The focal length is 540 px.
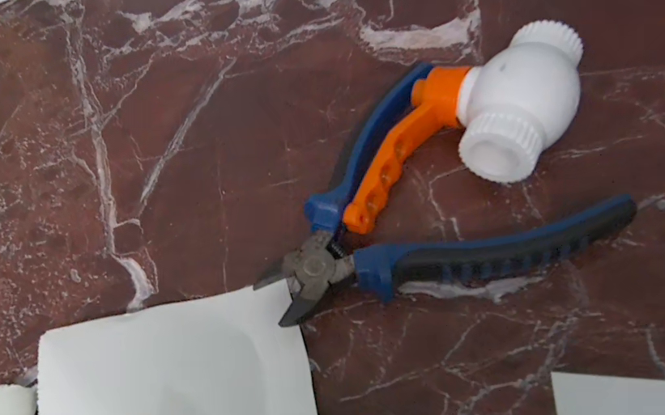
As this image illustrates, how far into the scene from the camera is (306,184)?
29.7cm

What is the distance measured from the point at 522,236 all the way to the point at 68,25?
360 mm

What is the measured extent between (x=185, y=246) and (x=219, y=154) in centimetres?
5.8

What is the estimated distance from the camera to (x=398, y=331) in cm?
25.3

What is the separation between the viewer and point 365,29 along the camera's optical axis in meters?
0.352

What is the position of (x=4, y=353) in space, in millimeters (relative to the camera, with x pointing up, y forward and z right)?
(-74, 261, -175)

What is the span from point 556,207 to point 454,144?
5.2cm

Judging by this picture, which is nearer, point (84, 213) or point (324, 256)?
point (324, 256)

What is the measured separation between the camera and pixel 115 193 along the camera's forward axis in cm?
30.7

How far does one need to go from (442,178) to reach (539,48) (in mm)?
67

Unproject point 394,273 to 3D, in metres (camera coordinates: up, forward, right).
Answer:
(-0.025, 0.246, 0.023)

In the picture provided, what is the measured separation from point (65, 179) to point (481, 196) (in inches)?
9.36

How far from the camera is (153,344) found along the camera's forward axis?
242 mm

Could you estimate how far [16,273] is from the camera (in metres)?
0.287

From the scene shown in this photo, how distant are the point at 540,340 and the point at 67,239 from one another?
0.239 m

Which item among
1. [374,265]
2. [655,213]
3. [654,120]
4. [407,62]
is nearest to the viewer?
[374,265]

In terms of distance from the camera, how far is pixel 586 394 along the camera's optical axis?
9.27 inches

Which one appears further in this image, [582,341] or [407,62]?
[407,62]

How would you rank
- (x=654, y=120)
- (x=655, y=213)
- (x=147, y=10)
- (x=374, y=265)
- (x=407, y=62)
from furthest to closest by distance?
(x=147, y=10) > (x=407, y=62) > (x=654, y=120) > (x=655, y=213) > (x=374, y=265)

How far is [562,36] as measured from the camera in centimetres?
28.2

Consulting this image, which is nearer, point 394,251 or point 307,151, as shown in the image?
point 394,251

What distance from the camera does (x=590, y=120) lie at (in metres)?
0.297

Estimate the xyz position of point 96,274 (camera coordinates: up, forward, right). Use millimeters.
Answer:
(-35, 281, -130)
